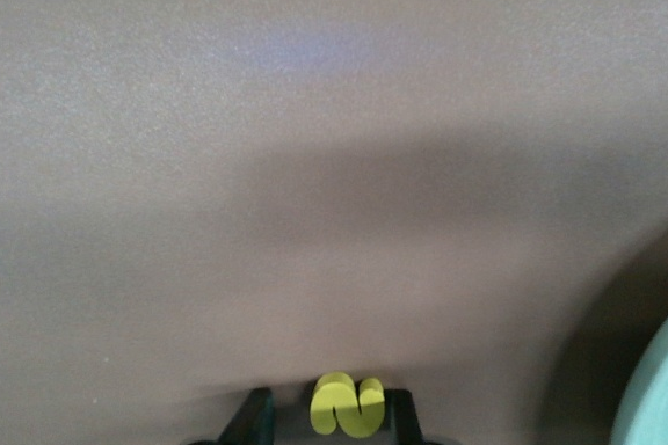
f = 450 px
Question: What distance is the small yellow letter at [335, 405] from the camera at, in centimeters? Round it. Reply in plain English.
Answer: 15 centimeters, roughly.

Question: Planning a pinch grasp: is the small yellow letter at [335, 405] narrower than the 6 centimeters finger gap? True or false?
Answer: true

